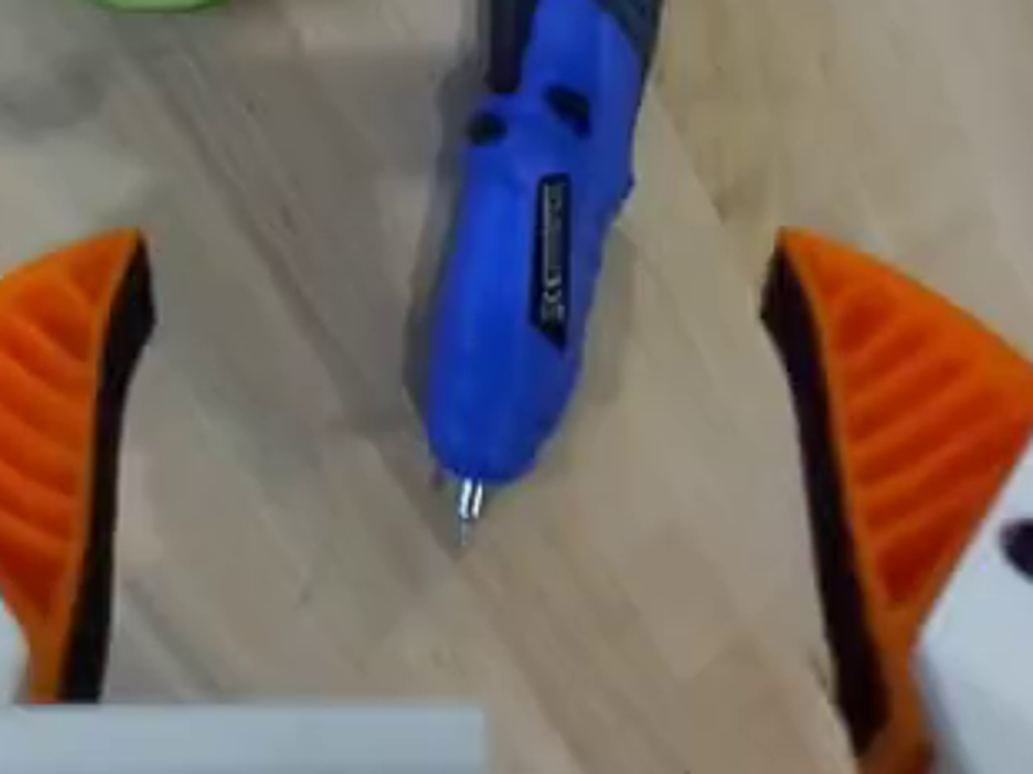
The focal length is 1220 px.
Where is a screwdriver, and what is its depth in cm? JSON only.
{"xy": [546, 134], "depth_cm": 34.0}
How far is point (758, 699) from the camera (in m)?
0.439
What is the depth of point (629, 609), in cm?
41.9
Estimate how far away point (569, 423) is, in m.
0.402
